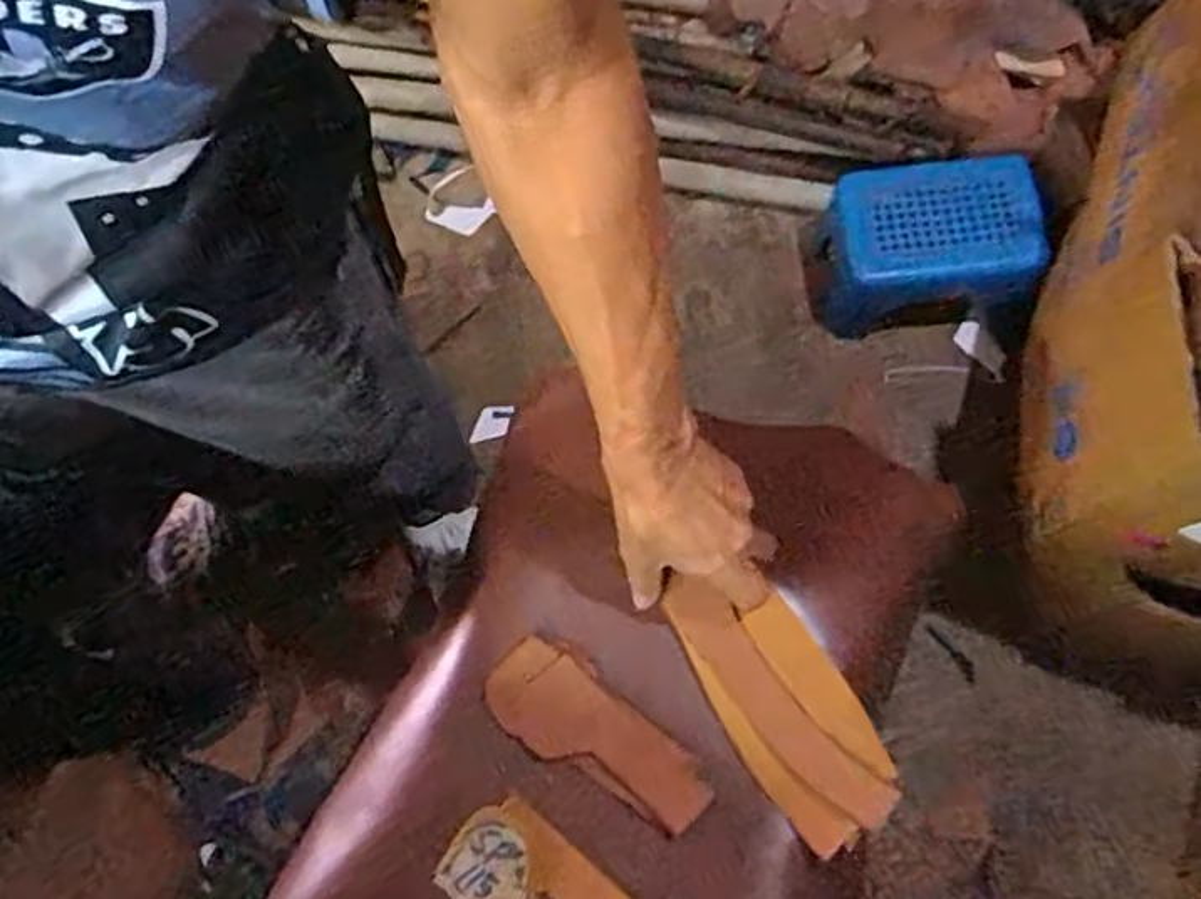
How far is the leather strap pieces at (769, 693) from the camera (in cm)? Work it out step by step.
Edges: (680, 574), (852, 844)
Physical size: about 20.4 cm
Size in pixels = sqrt((852 - 680)^2 + (844 - 574)^2) = 320 px
Focal length: about 930 px
Distance = focal length * physical size / size in pixels = 930 * 20.4 / 320 = 59.3 cm
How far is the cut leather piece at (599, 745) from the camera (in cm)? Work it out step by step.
Edges: (502, 659), (691, 825)
Physical size: about 16.3 cm
Size in pixels = sqrt((691 - 502)^2 + (825 - 659)^2) = 252 px
Distance = focal length * physical size / size in pixels = 930 * 16.3 / 252 = 60.2 cm
